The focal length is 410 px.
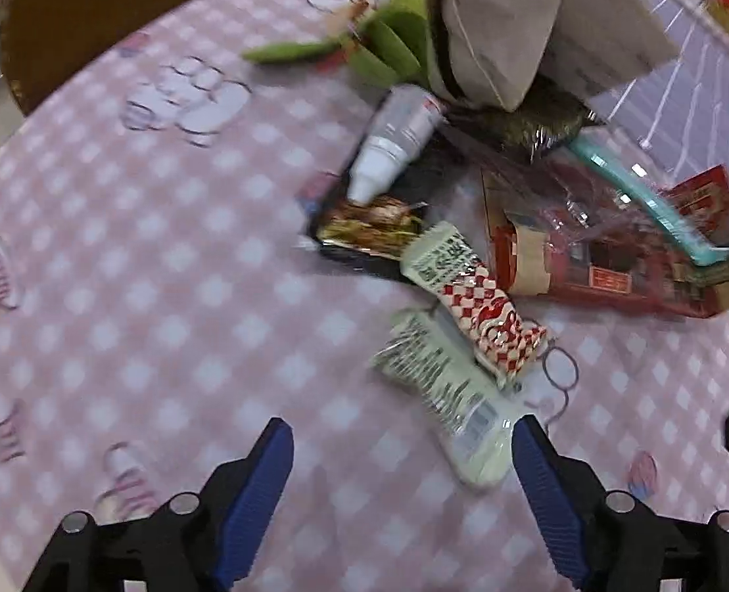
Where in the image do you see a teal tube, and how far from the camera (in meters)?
(644, 191), 0.157 meters

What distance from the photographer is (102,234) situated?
0.534ft

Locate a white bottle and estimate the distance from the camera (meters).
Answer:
[394, 138], 0.167 meters

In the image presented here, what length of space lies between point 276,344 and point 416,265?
65mm

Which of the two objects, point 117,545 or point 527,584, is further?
point 527,584

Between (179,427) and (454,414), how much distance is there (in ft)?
0.362

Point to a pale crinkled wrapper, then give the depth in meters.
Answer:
(453, 401), 0.157 meters

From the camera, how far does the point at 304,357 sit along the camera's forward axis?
0.514 ft

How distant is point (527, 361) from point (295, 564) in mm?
123

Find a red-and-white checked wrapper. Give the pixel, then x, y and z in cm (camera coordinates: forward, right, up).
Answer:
(486, 303), at (16.1, 5.0, -0.3)

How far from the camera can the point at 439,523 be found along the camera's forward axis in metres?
0.139

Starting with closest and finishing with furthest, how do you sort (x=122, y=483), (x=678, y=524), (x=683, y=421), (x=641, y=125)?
(x=678, y=524)
(x=122, y=483)
(x=683, y=421)
(x=641, y=125)

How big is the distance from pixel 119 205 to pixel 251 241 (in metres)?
0.074

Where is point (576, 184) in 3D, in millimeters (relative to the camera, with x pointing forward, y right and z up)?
(176, 103, 57)

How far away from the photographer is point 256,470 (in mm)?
88

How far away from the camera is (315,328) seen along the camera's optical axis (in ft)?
0.529

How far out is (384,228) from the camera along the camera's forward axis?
0.549ft

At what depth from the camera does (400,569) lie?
0.131 m

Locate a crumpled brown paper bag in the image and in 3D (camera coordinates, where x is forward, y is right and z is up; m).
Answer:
(519,14), at (0.143, 0.067, 0.132)

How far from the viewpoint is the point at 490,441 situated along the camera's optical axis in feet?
0.502

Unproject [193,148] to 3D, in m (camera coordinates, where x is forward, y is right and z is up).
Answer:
(0.183, -0.087, 0.075)

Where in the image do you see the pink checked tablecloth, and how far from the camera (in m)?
(151, 322), 0.153 m

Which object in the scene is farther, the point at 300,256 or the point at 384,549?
the point at 300,256
